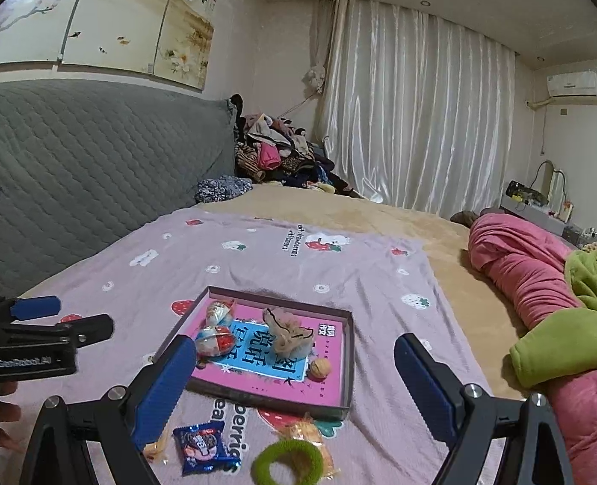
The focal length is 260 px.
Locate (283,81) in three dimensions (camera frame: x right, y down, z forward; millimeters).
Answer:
(-159, -1742, 2448)

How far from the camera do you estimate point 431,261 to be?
0.856m

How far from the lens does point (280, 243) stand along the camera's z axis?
0.829 meters

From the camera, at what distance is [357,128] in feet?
7.815

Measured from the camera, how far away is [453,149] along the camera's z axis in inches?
91.77

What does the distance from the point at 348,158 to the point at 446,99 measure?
131.8 cm

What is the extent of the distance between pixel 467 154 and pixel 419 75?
3.239ft

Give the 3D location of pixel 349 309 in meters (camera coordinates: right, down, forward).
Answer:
(0.109, 0.142, 0.541)

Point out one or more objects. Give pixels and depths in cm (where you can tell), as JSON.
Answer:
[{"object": "shallow box tray", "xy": [344, 391], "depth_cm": 34.9}, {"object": "blue biscuit packet", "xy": [205, 447], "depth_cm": 22.1}, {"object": "walnut", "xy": [320, 368], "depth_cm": 36.7}, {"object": "green hair tie", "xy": [288, 470]}]

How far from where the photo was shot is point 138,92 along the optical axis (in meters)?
0.849

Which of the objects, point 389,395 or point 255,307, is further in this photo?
point 255,307

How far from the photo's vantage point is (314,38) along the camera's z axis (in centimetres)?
221.4

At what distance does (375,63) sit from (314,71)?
632mm

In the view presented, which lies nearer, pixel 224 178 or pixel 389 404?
pixel 389 404

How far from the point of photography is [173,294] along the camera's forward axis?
0.528 metres

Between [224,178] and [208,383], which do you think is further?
[224,178]

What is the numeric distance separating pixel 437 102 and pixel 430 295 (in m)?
2.503

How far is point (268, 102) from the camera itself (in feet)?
8.301
